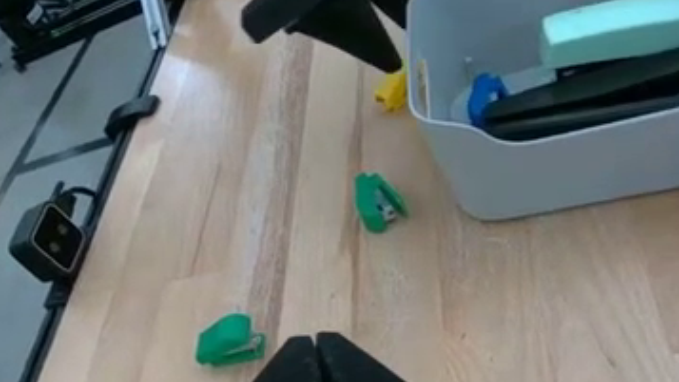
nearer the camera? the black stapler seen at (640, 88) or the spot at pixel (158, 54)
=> The black stapler seen at (640, 88).
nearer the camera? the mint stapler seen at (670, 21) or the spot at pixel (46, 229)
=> The mint stapler seen at (670, 21).
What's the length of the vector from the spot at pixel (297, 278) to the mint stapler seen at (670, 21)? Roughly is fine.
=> 24 centimeters.
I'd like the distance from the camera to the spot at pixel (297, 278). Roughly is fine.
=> 37 centimeters.
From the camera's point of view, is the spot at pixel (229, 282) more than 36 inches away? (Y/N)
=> N.
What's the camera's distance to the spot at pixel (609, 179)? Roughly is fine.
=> 32 centimeters.
